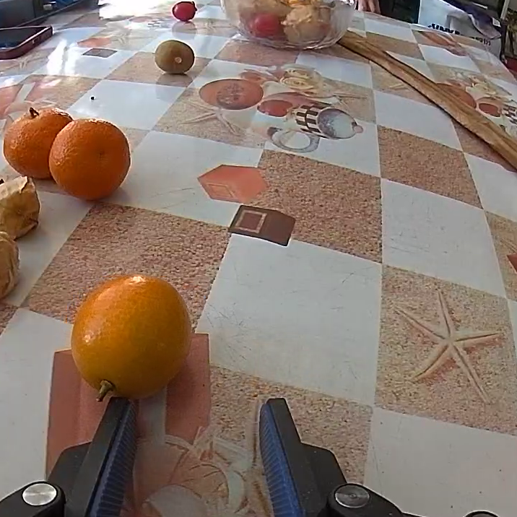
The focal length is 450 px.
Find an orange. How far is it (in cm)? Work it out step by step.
Pixel: (131, 335)
Opposite edges: (131, 276), (131, 398)
Size in the image = 398 - 276 = 122 px
True size: about 3.3 cm
Distance = focal length * true size / size in the image = 450 * 3.3 / 122 = 12.2 cm
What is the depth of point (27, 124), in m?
0.188
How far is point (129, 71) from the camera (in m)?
0.295
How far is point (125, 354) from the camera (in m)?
0.112
